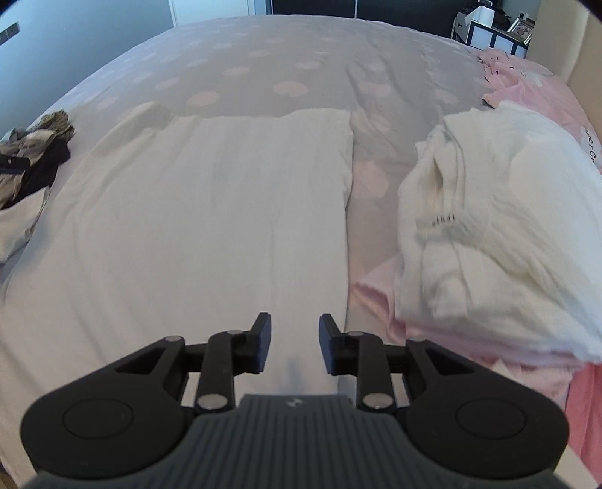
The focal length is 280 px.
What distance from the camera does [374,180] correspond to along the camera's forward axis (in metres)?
0.34

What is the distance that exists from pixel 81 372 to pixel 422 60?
3.309 ft

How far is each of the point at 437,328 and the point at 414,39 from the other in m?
1.11

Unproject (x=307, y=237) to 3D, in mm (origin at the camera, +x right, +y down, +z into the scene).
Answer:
(12, -16, 293)

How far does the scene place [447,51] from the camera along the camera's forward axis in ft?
2.39

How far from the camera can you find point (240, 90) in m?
0.49

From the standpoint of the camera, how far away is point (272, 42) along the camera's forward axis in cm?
69.8

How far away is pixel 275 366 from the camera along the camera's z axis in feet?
0.73

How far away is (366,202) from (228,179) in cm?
17.2

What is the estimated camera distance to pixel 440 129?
26.5cm

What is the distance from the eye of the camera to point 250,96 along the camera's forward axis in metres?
0.48

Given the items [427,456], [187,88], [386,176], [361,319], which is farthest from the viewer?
[187,88]

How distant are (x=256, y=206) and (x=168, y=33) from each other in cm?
140.1

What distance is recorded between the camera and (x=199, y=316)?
9.72 inches

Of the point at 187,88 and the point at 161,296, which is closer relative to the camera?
the point at 161,296

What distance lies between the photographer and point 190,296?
0.26 m

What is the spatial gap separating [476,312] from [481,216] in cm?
6.4

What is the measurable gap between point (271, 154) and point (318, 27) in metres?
0.86

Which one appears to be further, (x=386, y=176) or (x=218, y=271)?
(x=386, y=176)

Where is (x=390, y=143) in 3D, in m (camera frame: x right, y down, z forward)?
(0.141, -0.163, 0.383)

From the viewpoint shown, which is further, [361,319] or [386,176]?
[386,176]

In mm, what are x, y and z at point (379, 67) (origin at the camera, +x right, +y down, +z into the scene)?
(205, -459, 567)

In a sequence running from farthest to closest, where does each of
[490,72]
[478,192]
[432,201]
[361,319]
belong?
[490,72], [361,319], [432,201], [478,192]
